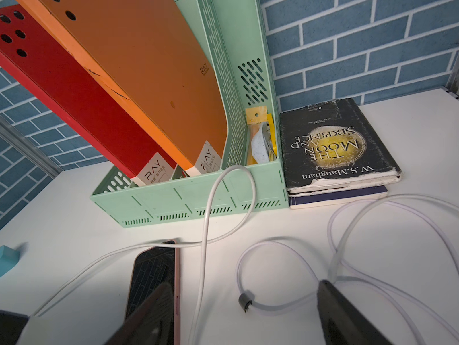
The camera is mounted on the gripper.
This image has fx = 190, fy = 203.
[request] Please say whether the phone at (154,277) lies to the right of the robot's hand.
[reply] no
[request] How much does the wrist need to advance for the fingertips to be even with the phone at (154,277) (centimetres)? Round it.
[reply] 13 centimetres
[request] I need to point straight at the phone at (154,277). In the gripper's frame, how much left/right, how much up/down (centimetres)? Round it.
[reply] left by 13 centimetres / down by 16 centimetres
